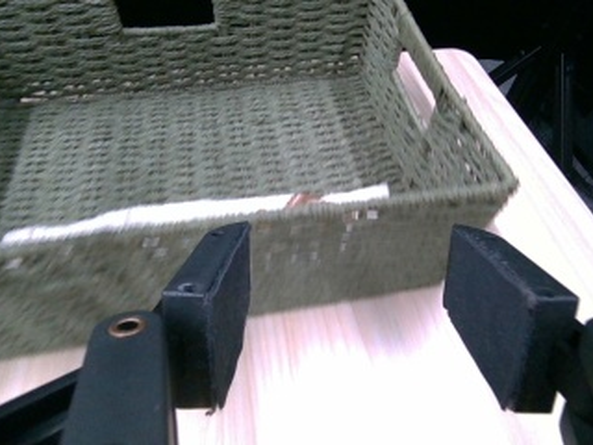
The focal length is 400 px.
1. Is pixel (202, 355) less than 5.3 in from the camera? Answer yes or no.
yes
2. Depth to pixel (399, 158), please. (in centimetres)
About 35.1 cm from the camera.
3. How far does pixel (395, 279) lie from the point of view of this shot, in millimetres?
It's roughly 275 mm from the lens.
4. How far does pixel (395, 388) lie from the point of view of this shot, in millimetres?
About 258 mm from the camera.
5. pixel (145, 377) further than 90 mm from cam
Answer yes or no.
no
